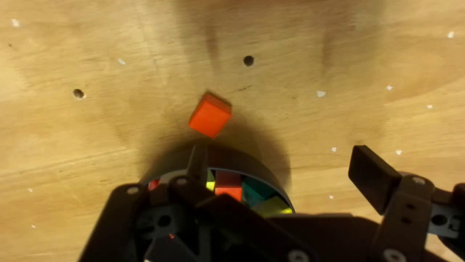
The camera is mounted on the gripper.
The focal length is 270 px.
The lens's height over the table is 22.6 centimeters.
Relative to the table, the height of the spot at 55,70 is 0.0 centimeters.
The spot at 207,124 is 1.8 centimeters above the table.
